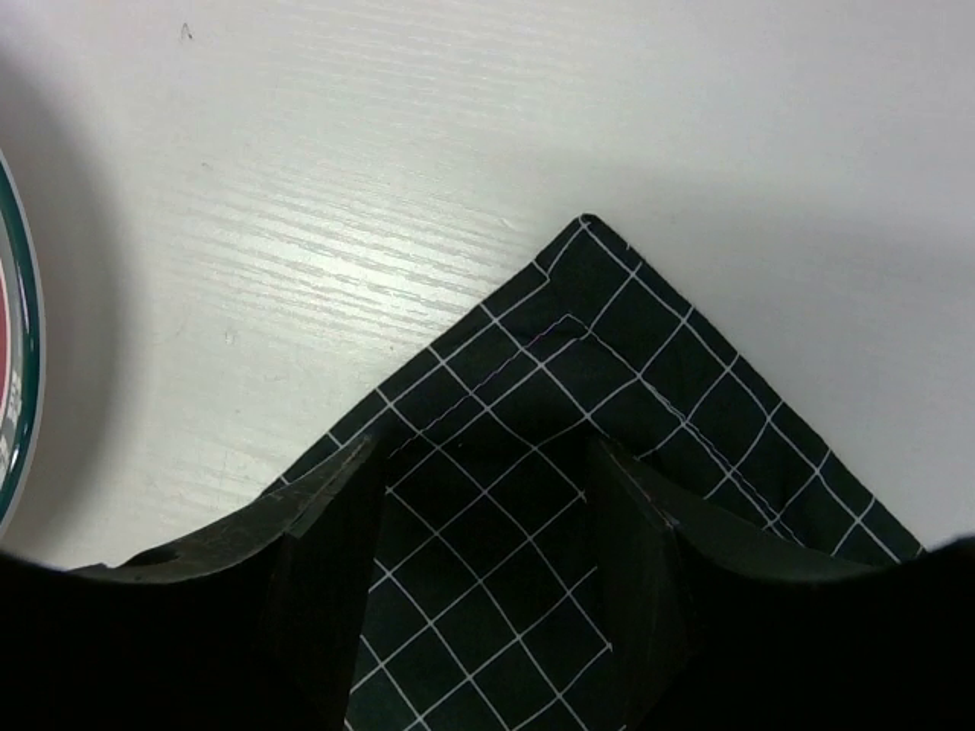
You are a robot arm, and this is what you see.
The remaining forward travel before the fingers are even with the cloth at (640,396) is 0.007 metres.
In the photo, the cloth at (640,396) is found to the right of the gripper.
